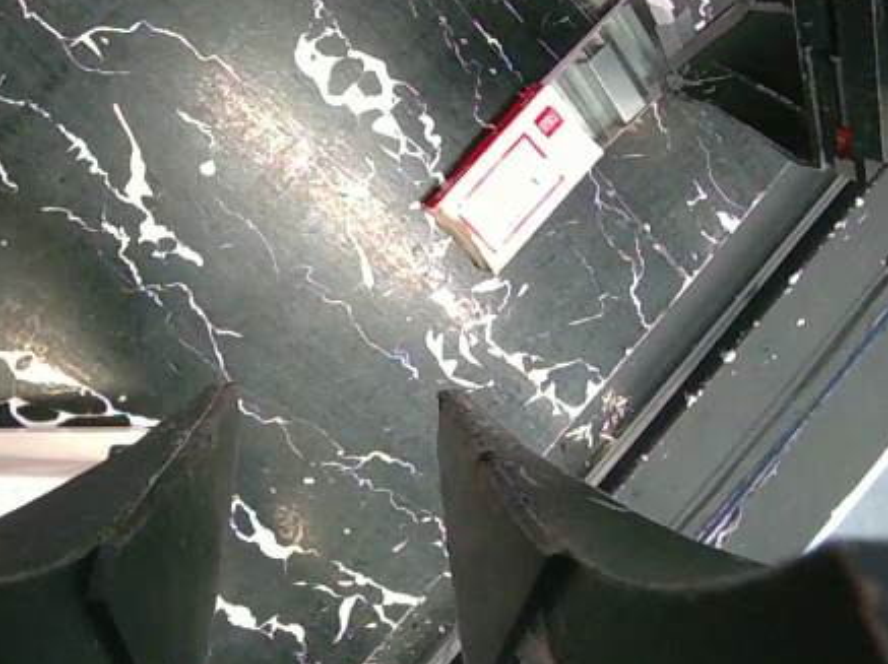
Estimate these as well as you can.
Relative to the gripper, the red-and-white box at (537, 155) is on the right.
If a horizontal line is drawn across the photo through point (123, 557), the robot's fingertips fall above it.
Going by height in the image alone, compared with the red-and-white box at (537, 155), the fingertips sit lower.
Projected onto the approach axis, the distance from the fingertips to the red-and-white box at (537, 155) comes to 16.9 centimeters.
